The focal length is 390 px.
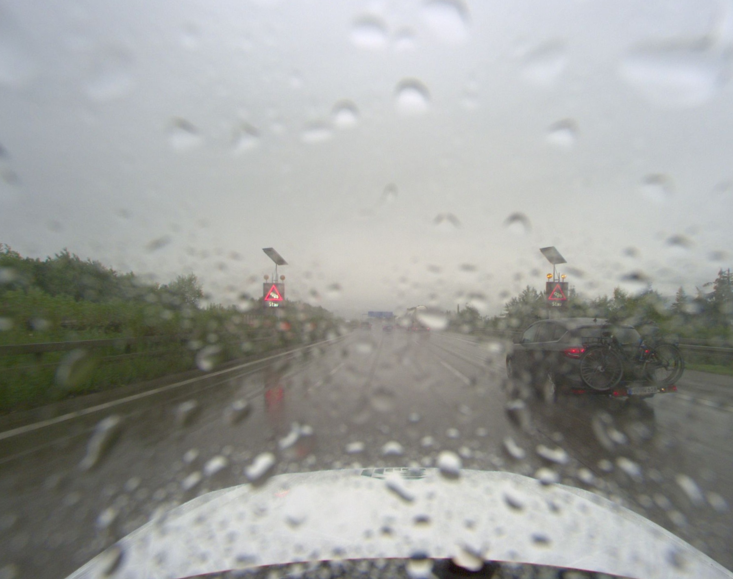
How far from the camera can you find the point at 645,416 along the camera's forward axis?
524 cm

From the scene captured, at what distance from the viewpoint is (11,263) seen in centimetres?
3209

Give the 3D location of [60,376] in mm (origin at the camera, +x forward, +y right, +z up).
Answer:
(7914, -5905, -1702)

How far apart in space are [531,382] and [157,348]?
10335 millimetres

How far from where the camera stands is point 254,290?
88.9 ft

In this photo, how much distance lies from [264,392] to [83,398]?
62.8ft

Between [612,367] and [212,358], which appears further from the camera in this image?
[212,358]

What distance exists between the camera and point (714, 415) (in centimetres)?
510

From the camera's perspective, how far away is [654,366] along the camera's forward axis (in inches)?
220

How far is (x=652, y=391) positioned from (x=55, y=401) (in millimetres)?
10314

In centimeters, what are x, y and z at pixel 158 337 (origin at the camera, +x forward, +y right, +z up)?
(1207, -616, -146)

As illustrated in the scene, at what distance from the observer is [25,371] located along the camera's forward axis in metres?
7.31

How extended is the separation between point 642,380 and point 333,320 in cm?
4543

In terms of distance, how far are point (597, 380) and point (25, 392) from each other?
969cm

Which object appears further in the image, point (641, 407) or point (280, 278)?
point (280, 278)

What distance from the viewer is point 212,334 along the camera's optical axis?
14576mm

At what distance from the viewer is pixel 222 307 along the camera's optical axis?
826 inches

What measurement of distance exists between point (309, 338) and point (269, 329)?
9.35m

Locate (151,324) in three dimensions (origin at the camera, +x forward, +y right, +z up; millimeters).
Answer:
(12129, -6378, -1085)

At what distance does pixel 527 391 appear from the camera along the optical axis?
7.63 meters

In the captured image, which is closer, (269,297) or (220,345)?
(220,345)

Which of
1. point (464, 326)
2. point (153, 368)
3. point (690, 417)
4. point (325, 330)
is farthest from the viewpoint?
point (464, 326)

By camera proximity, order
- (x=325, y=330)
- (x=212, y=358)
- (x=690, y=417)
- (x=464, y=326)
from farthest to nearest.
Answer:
1. (x=464, y=326)
2. (x=325, y=330)
3. (x=212, y=358)
4. (x=690, y=417)
